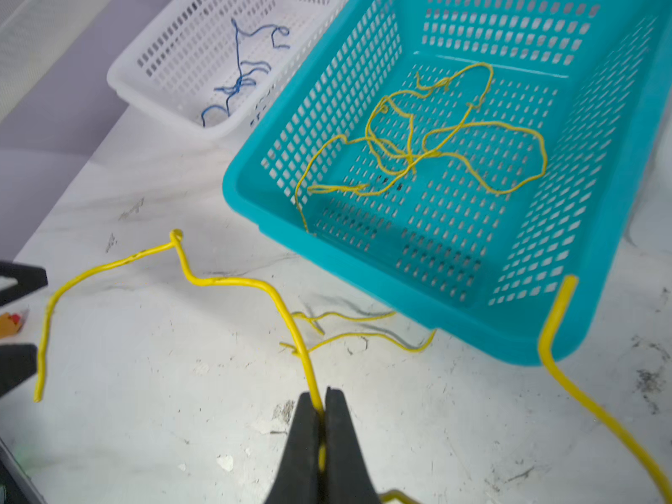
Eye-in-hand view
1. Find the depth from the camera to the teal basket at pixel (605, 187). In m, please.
0.174
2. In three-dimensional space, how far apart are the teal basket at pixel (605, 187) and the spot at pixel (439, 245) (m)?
0.129
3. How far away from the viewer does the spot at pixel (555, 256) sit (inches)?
7.4
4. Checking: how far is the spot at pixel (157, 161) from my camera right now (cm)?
42.6
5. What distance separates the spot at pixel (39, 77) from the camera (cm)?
33.2
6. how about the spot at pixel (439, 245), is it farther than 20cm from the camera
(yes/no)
Yes.
